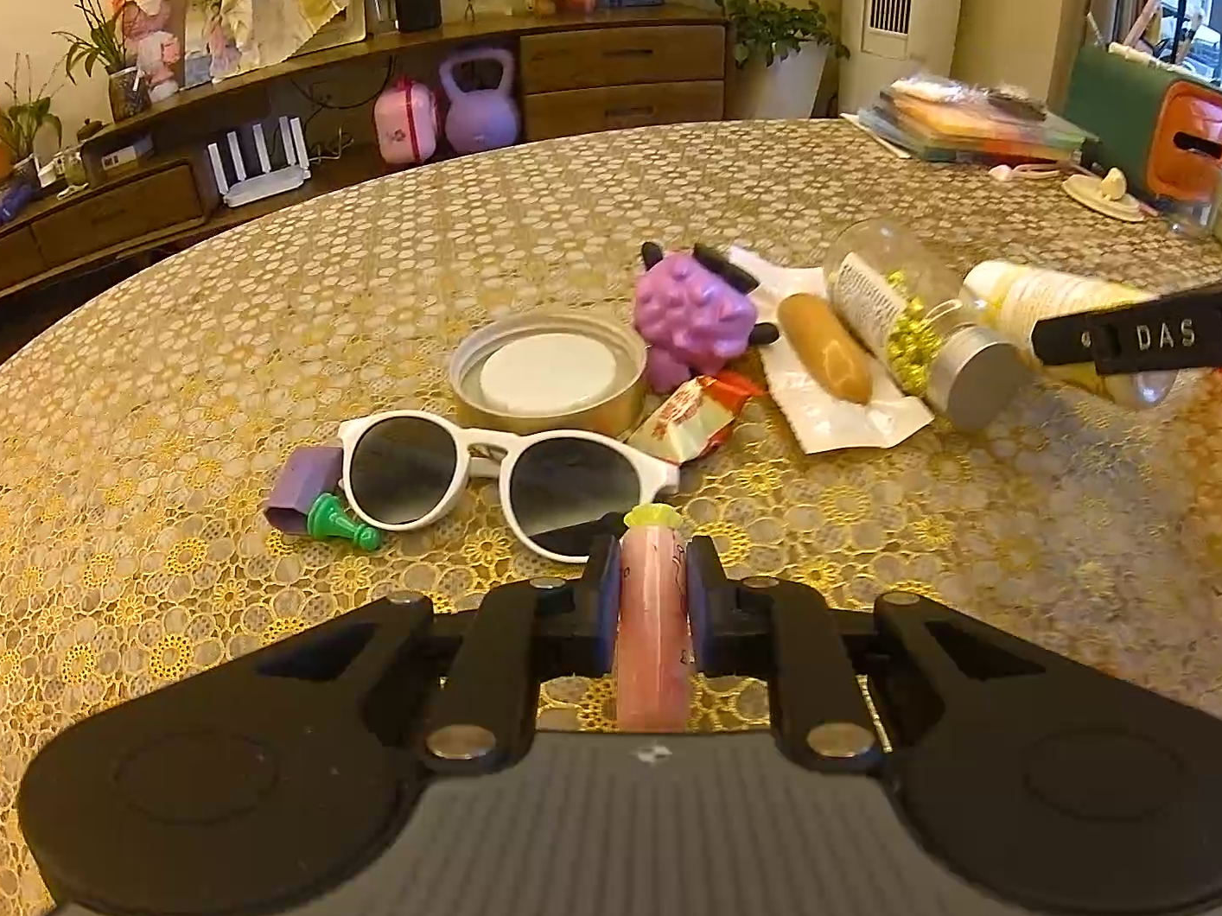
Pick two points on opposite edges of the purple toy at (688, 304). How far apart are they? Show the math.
True span ≈ 5.3 cm
Edge pixels: (635, 326), (753, 279)
Apparent span = √((753 - 635)² + (326 - 279)²) = 127 px
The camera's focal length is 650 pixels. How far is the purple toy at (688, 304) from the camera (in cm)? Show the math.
Distance from the camera = focal length × true span / apparent span = 650 × 5.3 / 127 = 27.1 cm
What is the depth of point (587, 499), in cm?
20.8
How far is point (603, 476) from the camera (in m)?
0.210
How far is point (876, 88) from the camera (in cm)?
157.5
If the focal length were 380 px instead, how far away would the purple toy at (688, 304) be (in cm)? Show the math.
Distance from the camera = focal length × true span / apparent span = 380 × 5.3 / 127 = 15.9 cm
